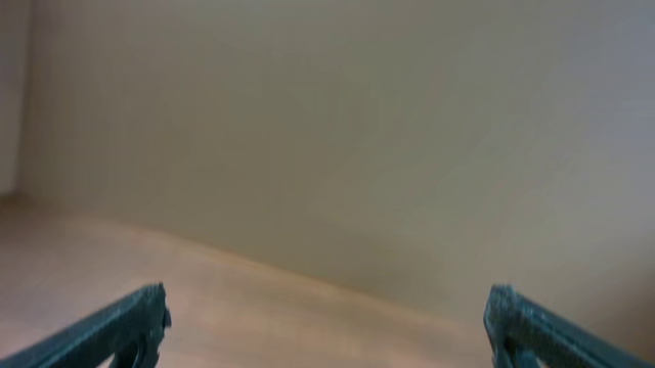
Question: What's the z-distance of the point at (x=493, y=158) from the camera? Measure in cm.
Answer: 58.9 cm, roughly.

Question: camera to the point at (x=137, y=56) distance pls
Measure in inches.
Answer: Looks like 21.8 in.

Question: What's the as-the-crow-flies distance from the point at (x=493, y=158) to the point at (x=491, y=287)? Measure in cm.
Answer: My estimate is 27.1 cm.

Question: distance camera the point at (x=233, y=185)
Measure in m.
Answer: Roughly 0.620 m.

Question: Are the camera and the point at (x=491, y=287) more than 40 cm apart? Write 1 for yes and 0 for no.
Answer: 1

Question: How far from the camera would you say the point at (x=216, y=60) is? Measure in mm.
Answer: 553 mm or so.

